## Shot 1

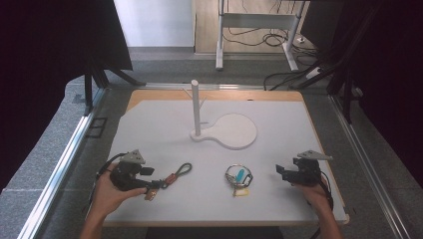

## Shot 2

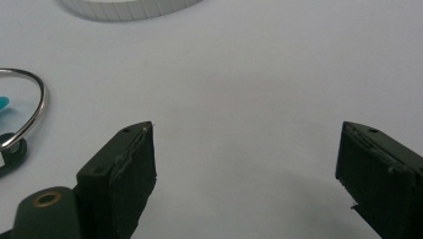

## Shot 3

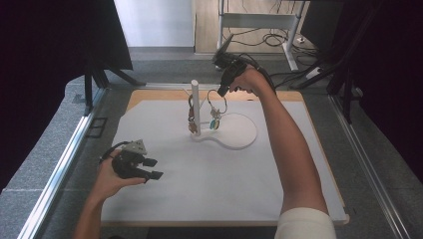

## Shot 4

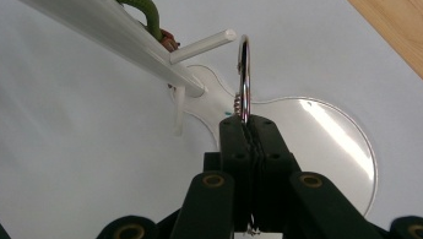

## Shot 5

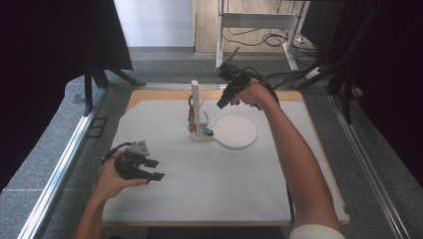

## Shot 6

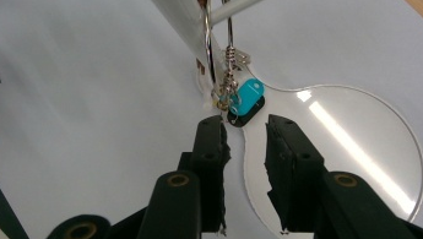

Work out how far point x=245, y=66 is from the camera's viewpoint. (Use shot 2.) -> roughly 0.164m
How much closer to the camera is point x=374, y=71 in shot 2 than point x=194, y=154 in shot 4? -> 0.165m
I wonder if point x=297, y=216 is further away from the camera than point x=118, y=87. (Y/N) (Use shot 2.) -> N
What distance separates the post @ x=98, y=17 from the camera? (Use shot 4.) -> roughly 0.106m
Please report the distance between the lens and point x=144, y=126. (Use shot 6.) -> roughly 0.313m
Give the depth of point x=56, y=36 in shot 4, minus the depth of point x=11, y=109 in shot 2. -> 0.181m
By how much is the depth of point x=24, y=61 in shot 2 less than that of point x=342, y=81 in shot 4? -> 0.098m
